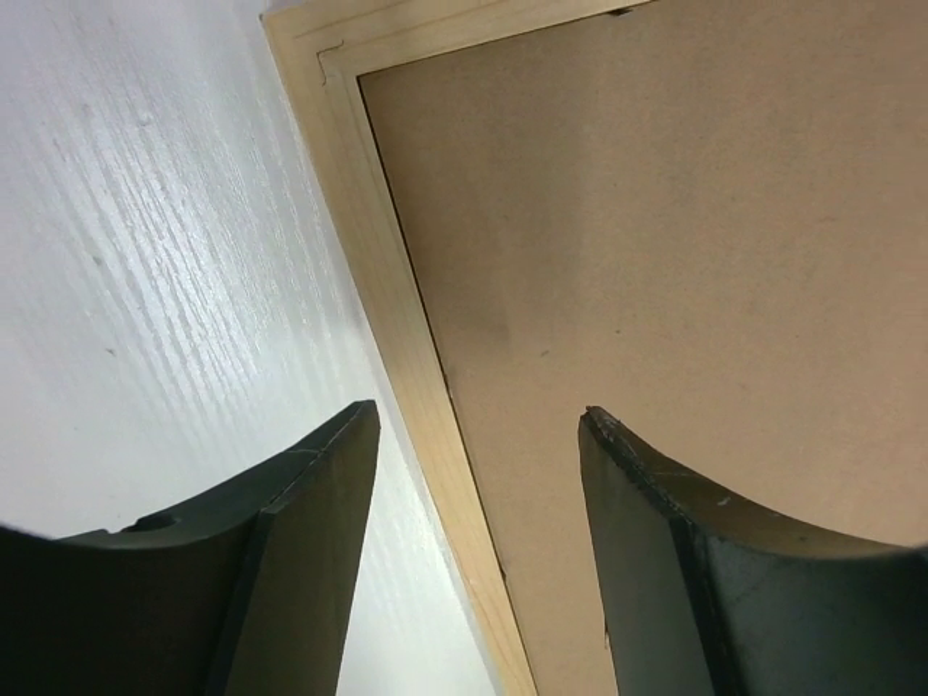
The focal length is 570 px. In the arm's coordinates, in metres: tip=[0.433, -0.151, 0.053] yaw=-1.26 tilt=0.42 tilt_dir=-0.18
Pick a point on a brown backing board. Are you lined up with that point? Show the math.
Brown backing board: pixel (661, 203)
Where the gripper would land: (455, 360)
Error right in the picture ≈ 0.060 m
Error up in the picture ≈ 0.047 m
Picture right, in the arm's axes = (cos(yaw), sin(yaw)) = (cos(-1.26), sin(-1.26)) = (0.306, -0.952)
Picture up, in the arm's axes = (-sin(yaw), cos(yaw)) = (0.952, 0.306)
Move = error right × picture right + error up × picture up = 0.060 × (0.306, -0.952) + 0.047 × (0.952, 0.306) = (0.063, -0.043) m
New position = tip + move = (0.433, -0.151) + (0.063, -0.043) = (0.496, -0.194) m
Distance to move = √(0.063² + (-0.043)²) = 0.076 m
Lined up (within 0.02 m)? 0.076 ≥ 0.02, so no
